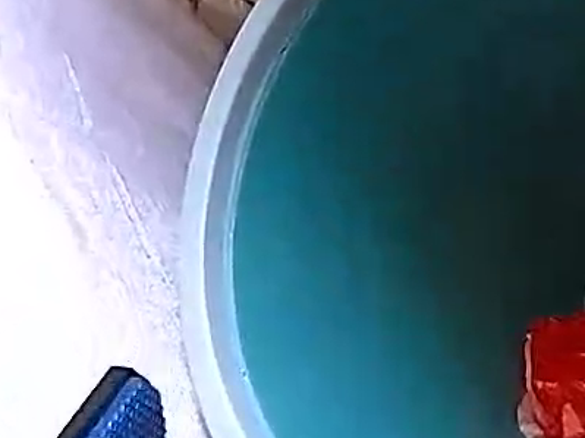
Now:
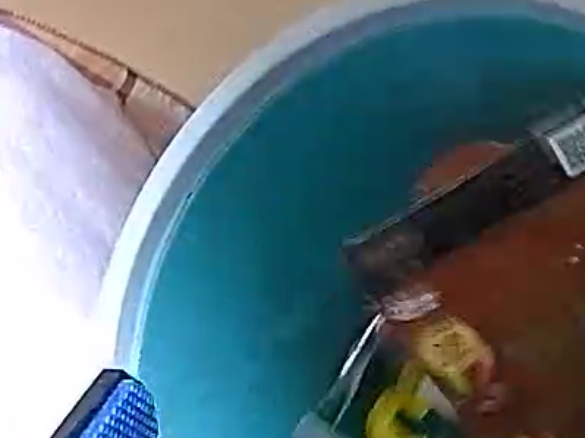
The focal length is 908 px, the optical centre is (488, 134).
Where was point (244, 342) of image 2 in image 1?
[346, 216]
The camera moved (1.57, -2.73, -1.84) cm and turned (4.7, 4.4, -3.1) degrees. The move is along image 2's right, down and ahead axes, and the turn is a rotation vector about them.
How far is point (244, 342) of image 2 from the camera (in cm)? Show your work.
Match in image 1: (346, 216)
Lens distortion: too large to triangulate
Depth by eye ≈ 33.3 cm
